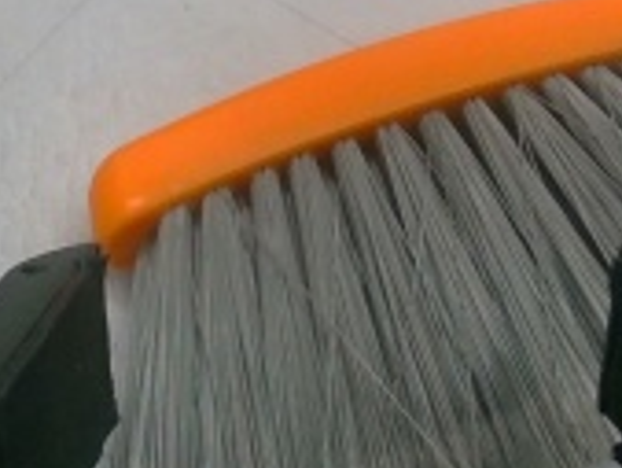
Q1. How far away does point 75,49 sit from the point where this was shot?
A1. 163 millimetres

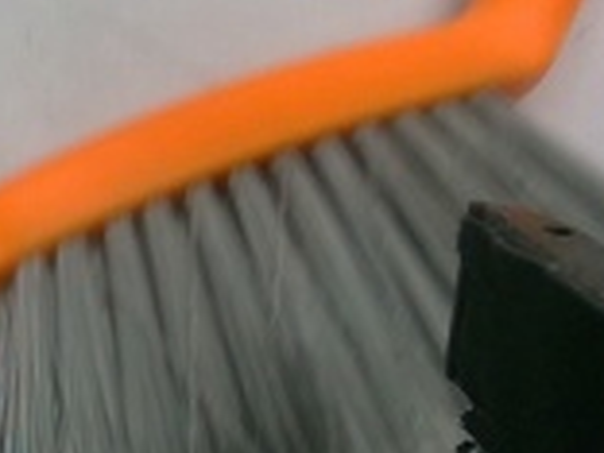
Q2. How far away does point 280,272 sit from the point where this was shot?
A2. 148 millimetres

